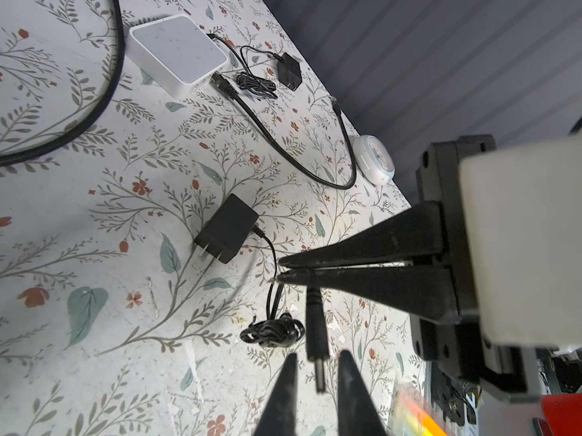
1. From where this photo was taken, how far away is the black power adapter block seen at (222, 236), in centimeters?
Approx. 23.2 cm.
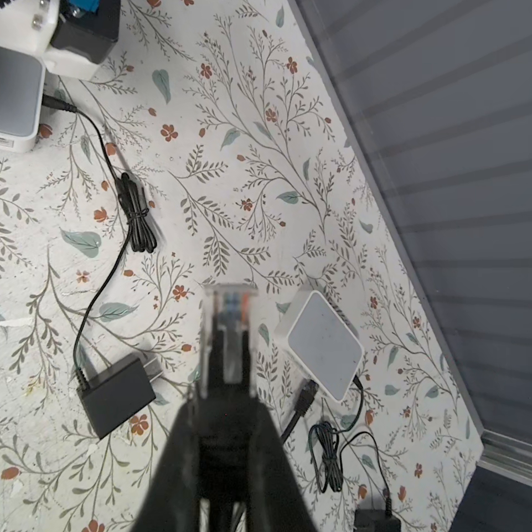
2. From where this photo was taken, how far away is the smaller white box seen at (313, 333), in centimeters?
Approx. 39.5 cm.
